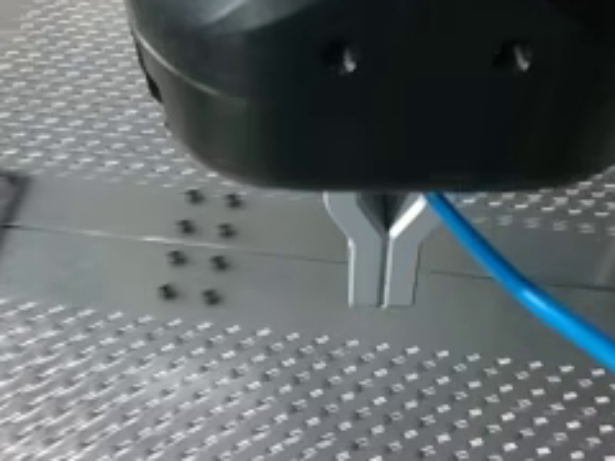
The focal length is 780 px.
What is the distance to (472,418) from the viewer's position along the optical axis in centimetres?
47.9

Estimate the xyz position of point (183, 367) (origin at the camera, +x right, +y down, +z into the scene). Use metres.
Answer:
(-0.080, 0.088, 0.501)

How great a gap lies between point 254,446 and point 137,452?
0.070 meters

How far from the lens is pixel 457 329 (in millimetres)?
520

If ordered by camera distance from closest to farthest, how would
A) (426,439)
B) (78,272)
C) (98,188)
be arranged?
(426,439), (78,272), (98,188)

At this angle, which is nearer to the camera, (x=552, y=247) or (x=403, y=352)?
(x=403, y=352)

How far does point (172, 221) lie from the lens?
22.78 inches

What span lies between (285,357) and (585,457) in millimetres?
194

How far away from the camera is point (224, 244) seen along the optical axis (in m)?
0.565

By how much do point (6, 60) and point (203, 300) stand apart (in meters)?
0.320

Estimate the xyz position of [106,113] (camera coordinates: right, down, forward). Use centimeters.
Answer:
(-16.7, -9.7, 65.3)

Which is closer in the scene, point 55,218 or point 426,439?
point 426,439

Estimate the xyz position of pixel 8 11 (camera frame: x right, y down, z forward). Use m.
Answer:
(-0.278, -0.204, 0.740)

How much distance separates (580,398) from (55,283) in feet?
1.174

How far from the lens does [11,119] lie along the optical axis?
646 mm

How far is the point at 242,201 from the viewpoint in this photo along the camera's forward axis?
0.593 meters

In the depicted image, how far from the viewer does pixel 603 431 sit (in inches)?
18.79

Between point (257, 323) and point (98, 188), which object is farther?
point (98, 188)

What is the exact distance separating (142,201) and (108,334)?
0.118m

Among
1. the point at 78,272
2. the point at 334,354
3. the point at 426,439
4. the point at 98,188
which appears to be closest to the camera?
the point at 426,439

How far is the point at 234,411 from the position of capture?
481 mm

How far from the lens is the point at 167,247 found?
563mm

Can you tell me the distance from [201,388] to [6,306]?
14.9 centimetres
